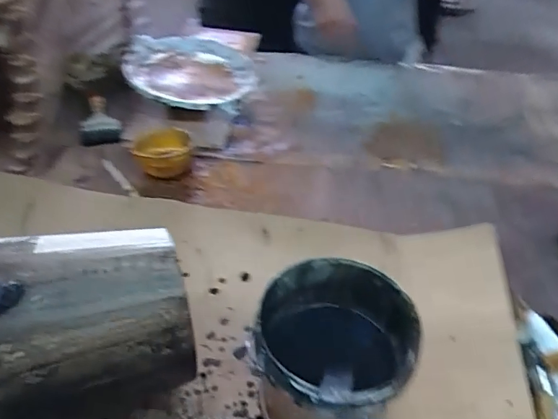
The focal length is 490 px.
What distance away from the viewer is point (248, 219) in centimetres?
84.6

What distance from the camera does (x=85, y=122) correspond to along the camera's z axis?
1021mm

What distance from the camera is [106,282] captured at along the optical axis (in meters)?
0.48

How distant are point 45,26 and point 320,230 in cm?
71.1

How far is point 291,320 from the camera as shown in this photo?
0.61 m

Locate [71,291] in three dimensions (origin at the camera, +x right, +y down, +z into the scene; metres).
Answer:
(-0.196, 0.078, 0.461)

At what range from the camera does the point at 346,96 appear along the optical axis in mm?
1286

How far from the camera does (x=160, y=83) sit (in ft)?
3.71

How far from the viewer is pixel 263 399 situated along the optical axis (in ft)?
2.06

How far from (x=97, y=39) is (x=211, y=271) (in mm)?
824

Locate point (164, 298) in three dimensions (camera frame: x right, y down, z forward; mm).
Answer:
(-116, 90, 493)

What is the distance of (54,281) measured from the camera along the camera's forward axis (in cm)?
45.8

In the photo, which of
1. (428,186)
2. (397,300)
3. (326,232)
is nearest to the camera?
(397,300)

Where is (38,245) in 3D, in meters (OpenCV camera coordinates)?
(-0.243, 0.037, 0.493)

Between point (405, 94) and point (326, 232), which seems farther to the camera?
point (405, 94)

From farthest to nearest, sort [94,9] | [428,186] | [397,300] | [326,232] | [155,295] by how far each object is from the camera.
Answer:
[94,9], [428,186], [326,232], [397,300], [155,295]

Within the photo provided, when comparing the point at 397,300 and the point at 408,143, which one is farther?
the point at 408,143

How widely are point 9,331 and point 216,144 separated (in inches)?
26.01

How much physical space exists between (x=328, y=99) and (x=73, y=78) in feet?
1.97

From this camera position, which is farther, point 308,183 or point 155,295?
point 308,183

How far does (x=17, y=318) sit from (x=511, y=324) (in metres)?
0.58

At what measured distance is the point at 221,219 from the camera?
0.85m

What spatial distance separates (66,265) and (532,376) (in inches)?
21.58
